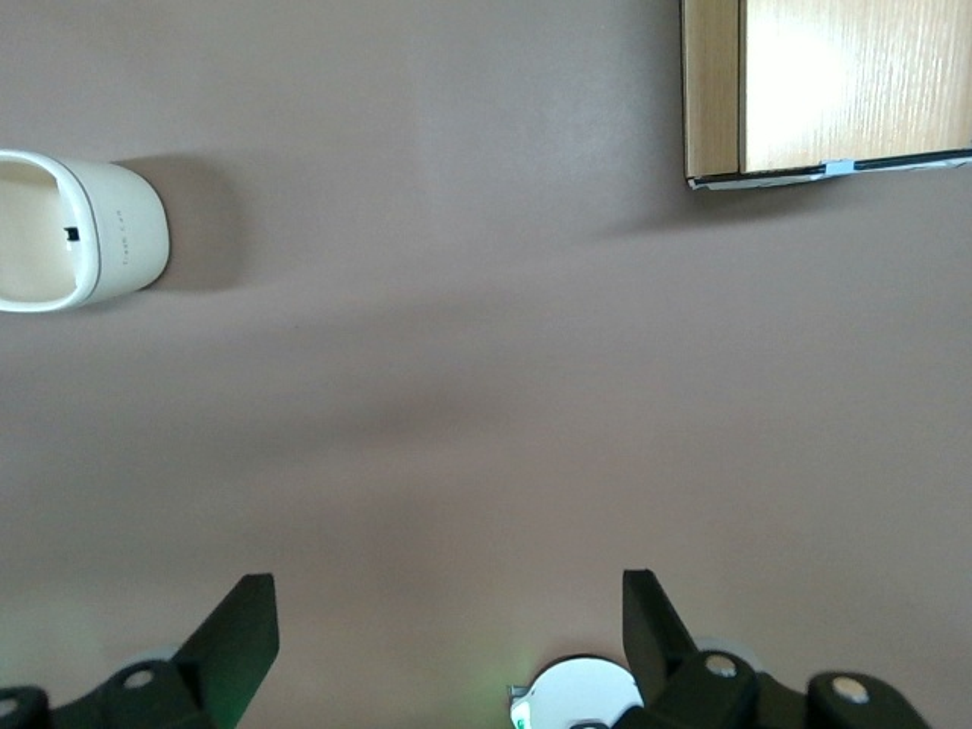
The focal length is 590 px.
Relative to my gripper, is the wooden box at 828,84 on the left or the right? Use a full sentence.
Answer: With respect to the fingers, the wooden box at 828,84 is located on the right.
How far is the wooden box at 828,84 from the tool's pointing line, up or down, in the wrist camera image? Use a full sentence.
Answer: In end-effector coordinates, the vertical delta from the gripper's pointing axis to the wooden box at 828,84 is 21.7 centimeters up.
